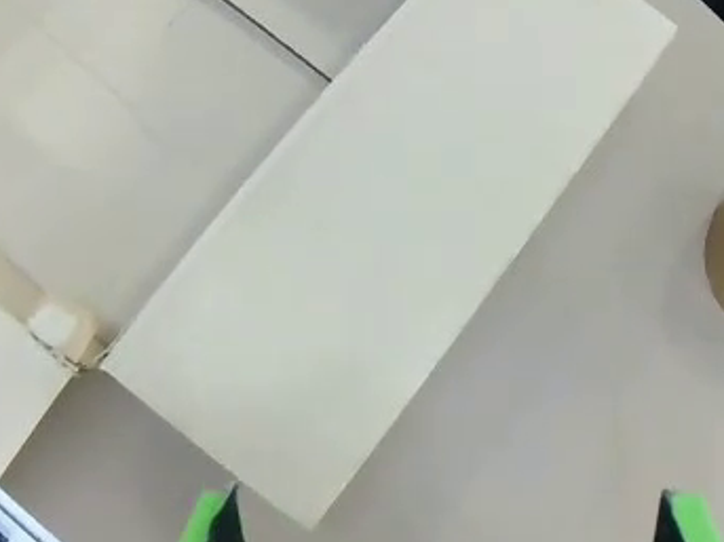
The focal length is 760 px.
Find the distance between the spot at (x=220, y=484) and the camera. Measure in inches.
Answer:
~17.5 in
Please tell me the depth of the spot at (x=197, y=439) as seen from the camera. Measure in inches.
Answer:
~13.7 in
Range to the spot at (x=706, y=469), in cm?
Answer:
~48.6 cm
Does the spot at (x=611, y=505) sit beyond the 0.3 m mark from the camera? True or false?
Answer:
true
